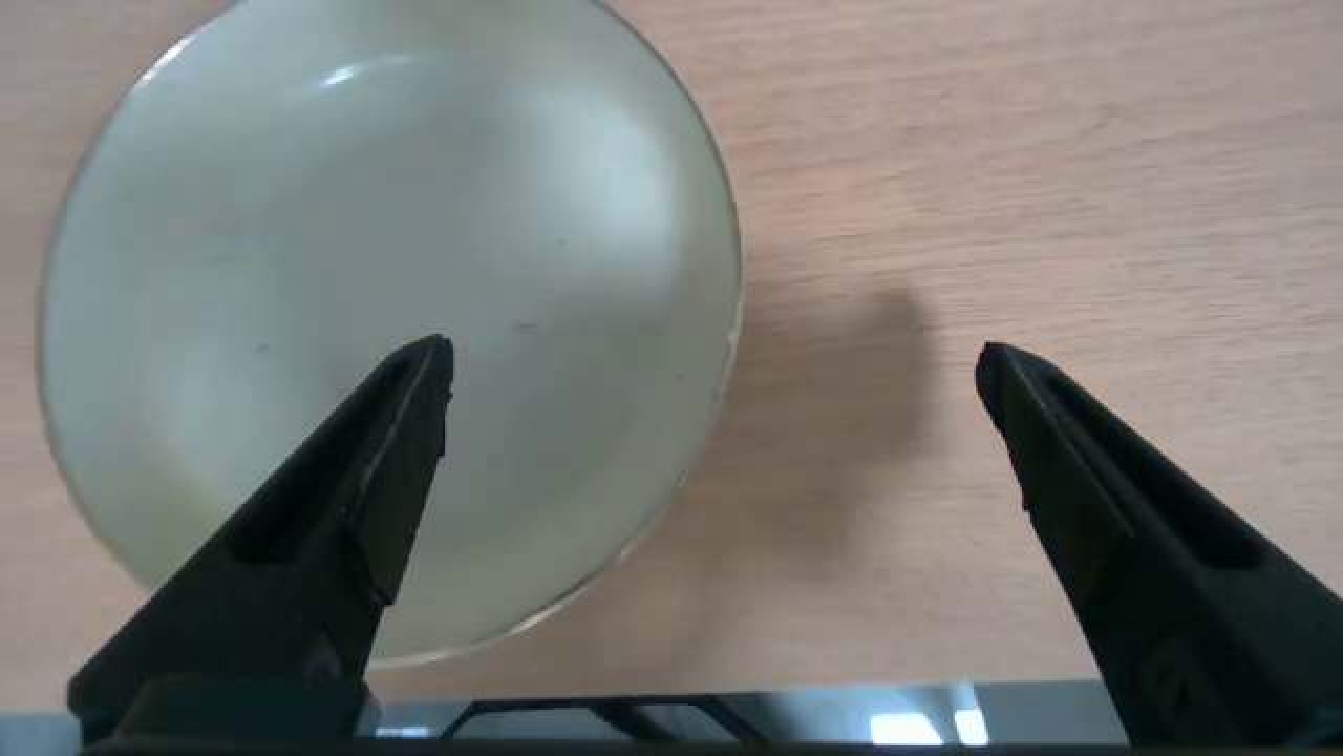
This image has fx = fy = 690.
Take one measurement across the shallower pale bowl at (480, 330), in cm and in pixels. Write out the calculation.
True size ~ 15.0 cm
Opposite edges: (43, 330), (735, 330)
Apparent size = 735 - 43 = 692 px
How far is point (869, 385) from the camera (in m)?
0.153
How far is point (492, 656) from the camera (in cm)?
14.6
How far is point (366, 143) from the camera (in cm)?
18.3
